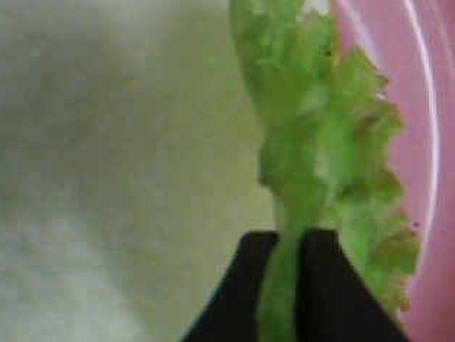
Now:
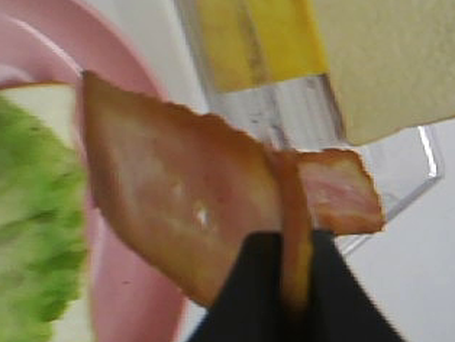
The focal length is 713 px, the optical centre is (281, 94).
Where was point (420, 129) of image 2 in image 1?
out of view
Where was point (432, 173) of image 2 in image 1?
out of view
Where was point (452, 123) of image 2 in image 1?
out of view
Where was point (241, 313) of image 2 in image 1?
on the gripper
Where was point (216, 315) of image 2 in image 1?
on the gripper
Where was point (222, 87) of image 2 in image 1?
out of view
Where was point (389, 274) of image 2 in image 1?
out of view
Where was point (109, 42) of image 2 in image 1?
out of view
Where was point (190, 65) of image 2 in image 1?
out of view
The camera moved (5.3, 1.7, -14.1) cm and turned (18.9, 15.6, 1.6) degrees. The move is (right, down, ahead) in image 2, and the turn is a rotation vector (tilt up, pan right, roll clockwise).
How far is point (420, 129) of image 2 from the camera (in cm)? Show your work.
Match in image 1: out of view, so can't triangulate
Estimated depth: about 46.5 cm
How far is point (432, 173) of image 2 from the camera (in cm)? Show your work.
Match in image 1: out of view, so can't triangulate
Estimated depth: about 45.9 cm
